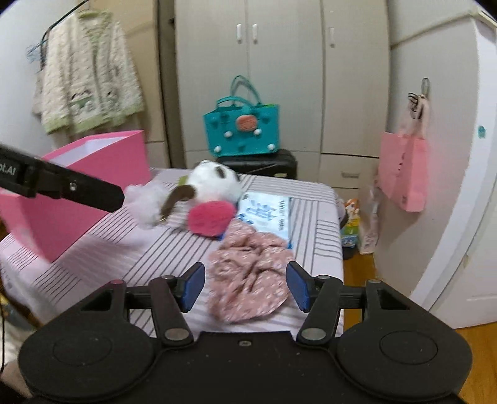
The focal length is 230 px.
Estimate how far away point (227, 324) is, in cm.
17.8
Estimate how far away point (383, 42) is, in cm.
71.4
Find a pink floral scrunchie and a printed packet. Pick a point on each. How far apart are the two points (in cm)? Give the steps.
Pink floral scrunchie: at (251, 270), depth ~ 20.1 cm
Printed packet: at (266, 214), depth ~ 30.1 cm
Gap in the image plane ~ 5.5 cm
Depth gap = 30.1 - 20.1 = 10.0 cm
Total distance = sqrt(gap in the image plane**2 + depth gap**2) = sqrt(5.5**2 + 10.0**2) = 11.4 cm
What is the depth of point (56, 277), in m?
0.210
